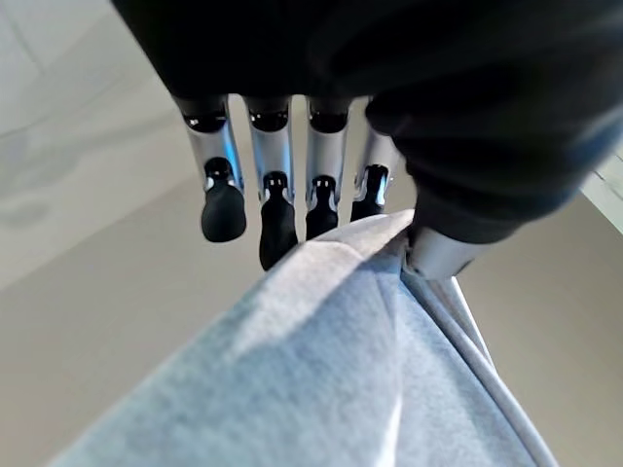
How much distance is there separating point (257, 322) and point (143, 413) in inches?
1.27

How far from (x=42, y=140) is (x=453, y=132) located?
1.767 feet

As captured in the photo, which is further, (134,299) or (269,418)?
(134,299)

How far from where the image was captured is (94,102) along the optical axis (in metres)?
0.423

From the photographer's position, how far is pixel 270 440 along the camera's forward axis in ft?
0.217

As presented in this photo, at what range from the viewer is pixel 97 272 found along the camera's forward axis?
509 millimetres

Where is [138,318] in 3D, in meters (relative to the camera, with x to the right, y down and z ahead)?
(-0.305, 0.114, 0.520)

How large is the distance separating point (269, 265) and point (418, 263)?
6.1 cm

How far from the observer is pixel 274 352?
80mm

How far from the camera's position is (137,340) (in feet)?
1.684

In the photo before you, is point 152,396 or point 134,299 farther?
point 134,299

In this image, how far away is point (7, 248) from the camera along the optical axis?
45.8cm

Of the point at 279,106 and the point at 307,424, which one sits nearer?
the point at 307,424

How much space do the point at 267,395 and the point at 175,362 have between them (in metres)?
0.027

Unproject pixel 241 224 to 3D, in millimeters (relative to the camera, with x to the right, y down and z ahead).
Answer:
(-33, -12, 131)

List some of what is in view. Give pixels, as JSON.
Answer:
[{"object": "cloth", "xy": [321, 370]}]

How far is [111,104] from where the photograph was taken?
0.439 metres

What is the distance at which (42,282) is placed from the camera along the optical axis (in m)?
0.491
